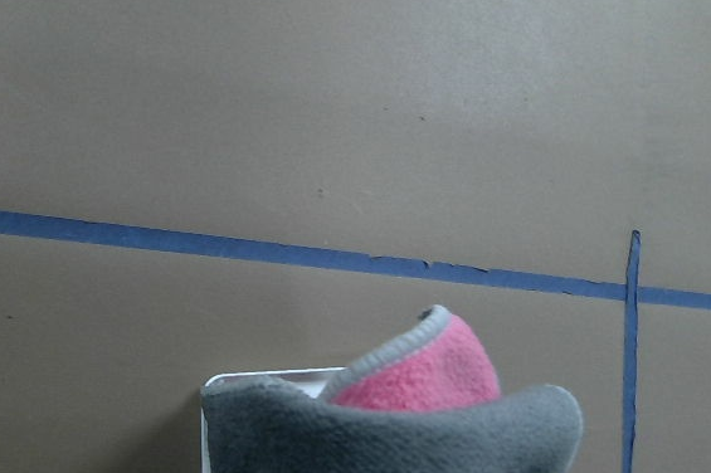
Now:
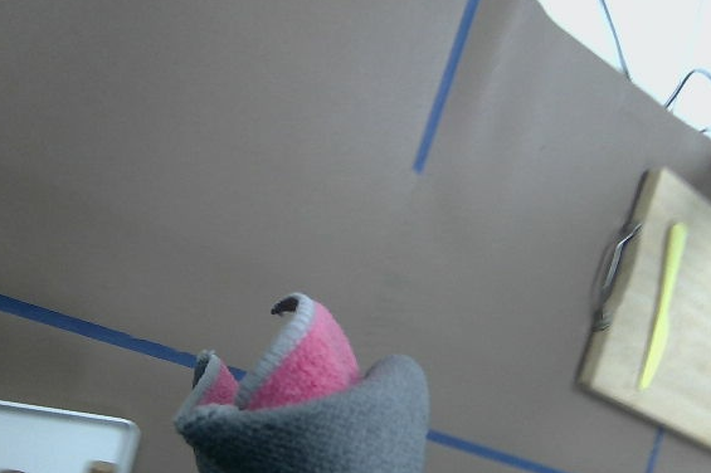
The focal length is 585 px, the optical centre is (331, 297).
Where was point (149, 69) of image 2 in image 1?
out of view
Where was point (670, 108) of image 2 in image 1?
out of view
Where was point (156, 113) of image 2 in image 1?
out of view
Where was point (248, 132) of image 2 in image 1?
out of view
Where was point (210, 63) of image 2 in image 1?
out of view
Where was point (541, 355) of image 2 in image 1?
out of view
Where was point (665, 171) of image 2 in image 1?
out of view
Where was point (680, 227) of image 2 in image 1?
out of view
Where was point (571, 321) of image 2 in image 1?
out of view
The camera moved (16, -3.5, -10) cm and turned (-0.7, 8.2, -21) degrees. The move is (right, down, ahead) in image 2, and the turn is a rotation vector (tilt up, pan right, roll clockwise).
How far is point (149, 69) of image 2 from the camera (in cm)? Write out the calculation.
Match in image 1: out of view, so can't triangulate
Depth ≈ 40.5 cm
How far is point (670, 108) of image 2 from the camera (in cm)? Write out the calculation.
Match in image 1: out of view, so can't triangulate
Depth ≈ 63.8 cm
